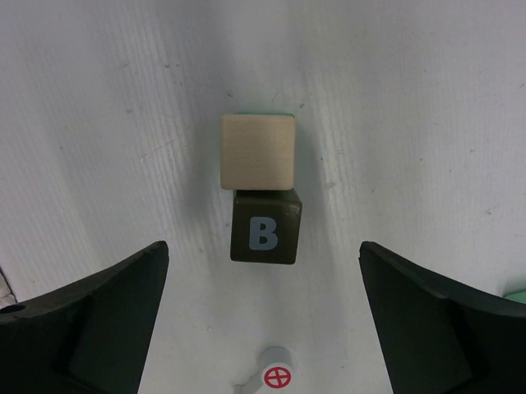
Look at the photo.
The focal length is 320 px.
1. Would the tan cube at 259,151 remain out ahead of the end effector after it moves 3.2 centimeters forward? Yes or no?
no
